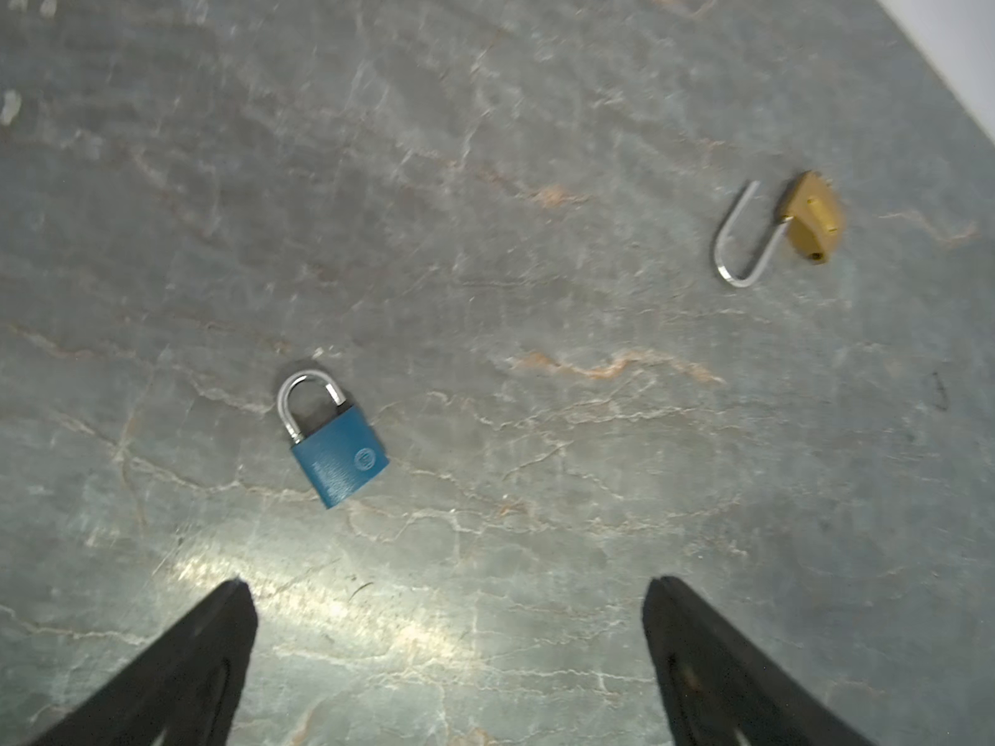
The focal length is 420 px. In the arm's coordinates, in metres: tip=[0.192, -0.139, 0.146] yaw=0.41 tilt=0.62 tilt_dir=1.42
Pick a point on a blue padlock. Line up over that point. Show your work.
Blue padlock: pixel (337, 452)
Going straight down, the gripper lands at: (348, 489)
Offset right in the picture ~ -0.006 m
Offset up in the picture ~ 0.017 m
Picture right, in the arm's axes = (cos(yaw), sin(yaw)) = (cos(0.41), sin(0.41)) = (0.917, 0.399)
Picture up, in the arm's axes = (-sin(yaw), cos(yaw)) = (-0.399, 0.917)
Move = offset right * picture right + offset up * picture up = -0.006 * (0.917, 0.399) + 0.017 * (-0.399, 0.917) = (-0.012, 0.013) m
Goal = tip + move = (0.192, -0.139) + (-0.012, 0.013) = (0.180, -0.126) m
Length of the move = sqrt((-0.012)**2 + 0.013**2) = 0.018 m
Lined up to begin with (within 0.02 m)? 0.018 < 0.02, so yes
